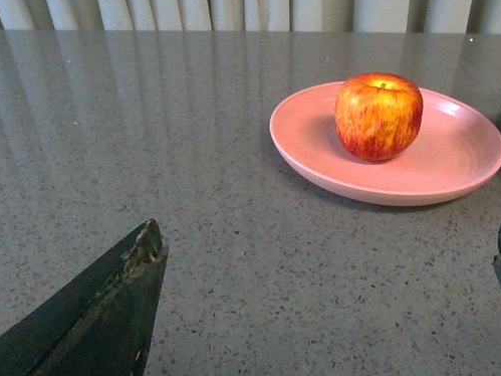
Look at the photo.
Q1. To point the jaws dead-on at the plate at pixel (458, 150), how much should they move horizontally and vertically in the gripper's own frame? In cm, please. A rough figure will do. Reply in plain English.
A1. The in-plane displacement from the gripper axis to the plate at pixel (458, 150) amounts to 14 centimeters to the right and 11 centimeters down.

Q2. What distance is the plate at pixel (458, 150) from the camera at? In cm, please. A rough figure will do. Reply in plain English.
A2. The plate at pixel (458, 150) has a depth from the camera of 34 centimeters.

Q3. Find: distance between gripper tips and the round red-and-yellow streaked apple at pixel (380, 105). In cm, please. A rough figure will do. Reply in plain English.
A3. Distance from the claw tips to the round red-and-yellow streaked apple at pixel (380, 105) is estimated at 21 centimeters.

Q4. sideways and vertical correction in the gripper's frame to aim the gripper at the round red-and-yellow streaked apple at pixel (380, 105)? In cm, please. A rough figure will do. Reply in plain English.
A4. The alignment correction needed for the round red-and-yellow streaked apple at pixel (380, 105) in the gripper's own frame is 6 centimeters to the right and 5 centimeters down.

